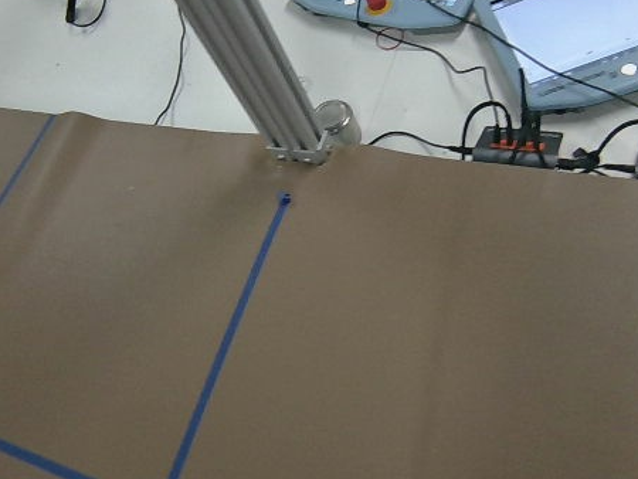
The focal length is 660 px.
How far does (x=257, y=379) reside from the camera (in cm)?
61.7

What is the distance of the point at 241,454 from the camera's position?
1.927ft

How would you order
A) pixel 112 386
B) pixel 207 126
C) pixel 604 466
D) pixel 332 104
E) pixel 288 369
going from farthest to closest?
pixel 207 126, pixel 332 104, pixel 112 386, pixel 288 369, pixel 604 466

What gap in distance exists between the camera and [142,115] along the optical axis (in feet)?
3.28

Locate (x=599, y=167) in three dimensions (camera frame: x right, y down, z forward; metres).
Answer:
(0.300, -0.077, 0.691)

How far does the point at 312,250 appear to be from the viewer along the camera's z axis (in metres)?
0.67

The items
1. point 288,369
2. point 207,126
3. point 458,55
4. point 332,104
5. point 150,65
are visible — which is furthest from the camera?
point 150,65

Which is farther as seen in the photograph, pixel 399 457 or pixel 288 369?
pixel 288 369

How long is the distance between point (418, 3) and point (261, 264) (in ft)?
1.50

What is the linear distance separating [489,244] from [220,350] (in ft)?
0.91

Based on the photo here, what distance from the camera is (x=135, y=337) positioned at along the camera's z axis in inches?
26.95

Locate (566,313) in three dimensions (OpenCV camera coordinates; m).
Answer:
(0.210, 0.063, 0.553)

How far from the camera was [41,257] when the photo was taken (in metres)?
0.78

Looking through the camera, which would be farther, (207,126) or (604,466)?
(207,126)

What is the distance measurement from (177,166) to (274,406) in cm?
32.7

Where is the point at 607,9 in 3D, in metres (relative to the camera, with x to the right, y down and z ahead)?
(0.356, -0.284, 0.785)

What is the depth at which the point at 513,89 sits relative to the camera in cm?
78.0

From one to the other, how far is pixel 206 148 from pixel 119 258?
16.3cm

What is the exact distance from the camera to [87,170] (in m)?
0.83

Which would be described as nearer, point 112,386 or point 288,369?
point 288,369

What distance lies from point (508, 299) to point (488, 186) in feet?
0.40

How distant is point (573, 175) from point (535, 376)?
0.656 feet

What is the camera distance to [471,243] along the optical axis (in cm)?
61.4
